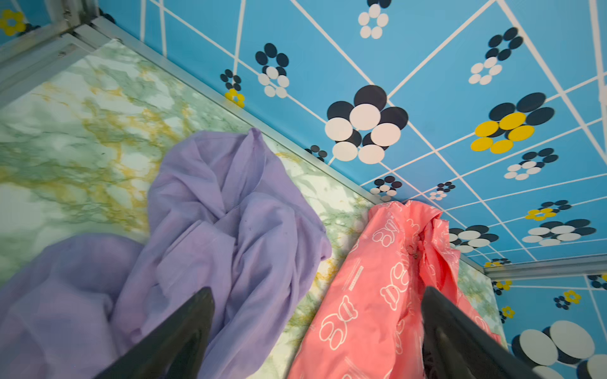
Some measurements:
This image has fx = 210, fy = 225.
Query: Determine the lateral and vertical displacement of the end effector required to align it with the cloth at pixel (x=363, y=340) in the gripper's own frame. I need it in cm. Tell me briefly.
Result: Just 7.3 cm right and 25.8 cm down.
Query: find the forward offset of the cloth at pixel (x=363, y=340) from the fingertips along the gripper's pointing direction
I need it in cm. Tell me briefly.
Result: 11.8 cm or so.
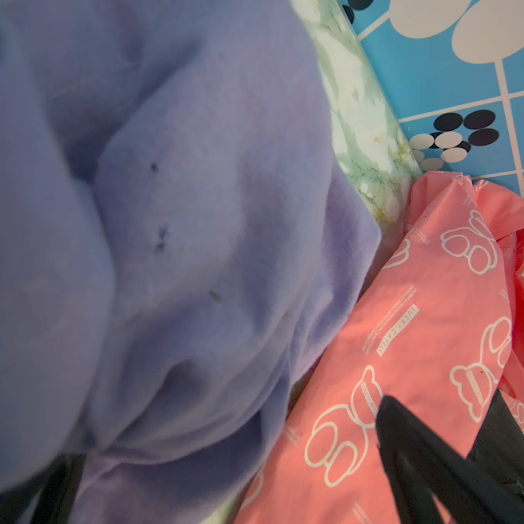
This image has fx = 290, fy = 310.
Query: find the forward offset of the cloth at pixel (x=421, y=344) from the fingertips along the gripper's pointing direction
I need it in cm. Tell me briefly.
Result: 8.9 cm or so.
